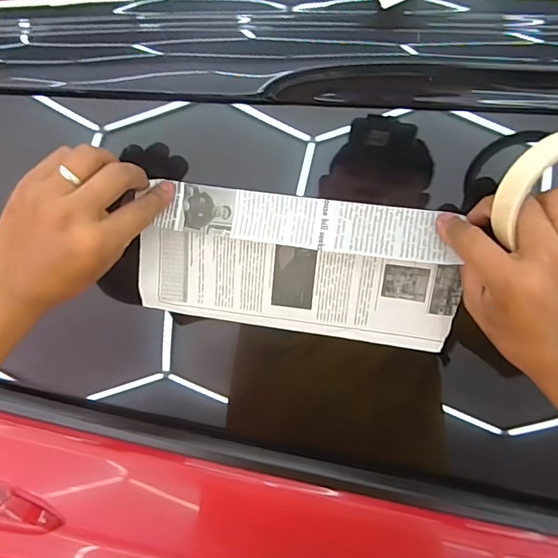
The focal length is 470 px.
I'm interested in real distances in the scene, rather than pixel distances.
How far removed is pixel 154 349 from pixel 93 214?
1.137 meters

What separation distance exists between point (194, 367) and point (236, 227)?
1.127 meters

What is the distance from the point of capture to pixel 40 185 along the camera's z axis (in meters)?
0.331

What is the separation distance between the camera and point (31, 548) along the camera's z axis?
3.849 ft

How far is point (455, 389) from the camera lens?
0.767 meters

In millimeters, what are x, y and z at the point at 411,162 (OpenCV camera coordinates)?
(200, -175, 713)

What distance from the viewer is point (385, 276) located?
1.280 ft

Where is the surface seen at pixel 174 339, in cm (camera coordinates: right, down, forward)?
(-32.0, 18.4, 145.1)

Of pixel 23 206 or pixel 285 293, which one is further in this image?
pixel 285 293

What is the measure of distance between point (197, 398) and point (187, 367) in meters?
0.101

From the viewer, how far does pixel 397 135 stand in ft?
2.289

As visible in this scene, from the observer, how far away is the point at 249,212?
0.385m

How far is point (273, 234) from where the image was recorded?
1.254 ft

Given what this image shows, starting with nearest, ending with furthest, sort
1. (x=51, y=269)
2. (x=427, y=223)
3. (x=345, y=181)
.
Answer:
1. (x=51, y=269)
2. (x=427, y=223)
3. (x=345, y=181)

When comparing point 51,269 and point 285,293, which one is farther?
point 285,293

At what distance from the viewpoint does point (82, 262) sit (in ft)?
1.081

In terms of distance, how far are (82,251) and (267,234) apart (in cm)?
13.9

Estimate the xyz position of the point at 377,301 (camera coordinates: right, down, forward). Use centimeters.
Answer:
(8.3, 1.9, 39.7)

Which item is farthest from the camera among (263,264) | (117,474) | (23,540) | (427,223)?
(117,474)

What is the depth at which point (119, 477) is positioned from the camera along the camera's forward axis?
132.4 cm

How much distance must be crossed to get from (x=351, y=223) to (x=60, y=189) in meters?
0.214

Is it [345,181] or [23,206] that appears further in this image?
[345,181]

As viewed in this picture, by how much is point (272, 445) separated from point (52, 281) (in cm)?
60.9
